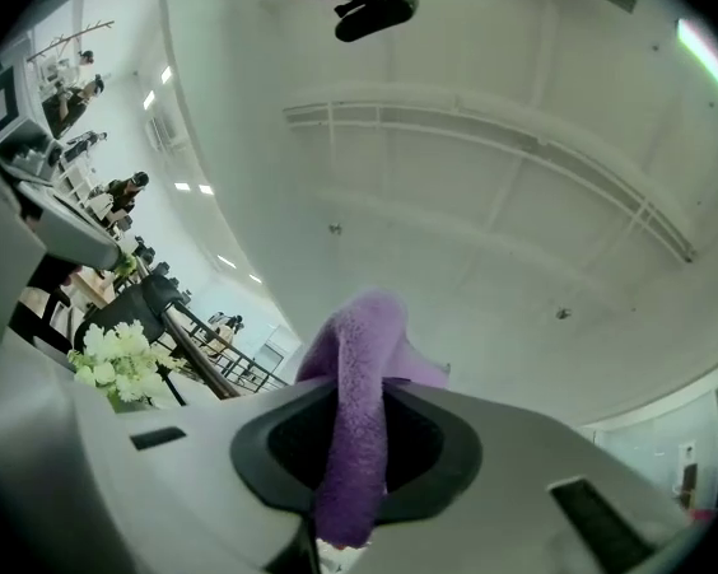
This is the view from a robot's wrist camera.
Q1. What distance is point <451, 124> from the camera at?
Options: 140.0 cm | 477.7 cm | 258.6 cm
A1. 140.0 cm

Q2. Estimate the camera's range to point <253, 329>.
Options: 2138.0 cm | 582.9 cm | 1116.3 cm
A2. 582.9 cm

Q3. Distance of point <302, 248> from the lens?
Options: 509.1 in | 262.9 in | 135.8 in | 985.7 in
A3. 135.8 in

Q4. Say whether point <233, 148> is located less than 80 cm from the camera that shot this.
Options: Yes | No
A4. No

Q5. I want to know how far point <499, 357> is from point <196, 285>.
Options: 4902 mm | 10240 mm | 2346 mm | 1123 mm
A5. 10240 mm

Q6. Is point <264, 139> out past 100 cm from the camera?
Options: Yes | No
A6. Yes

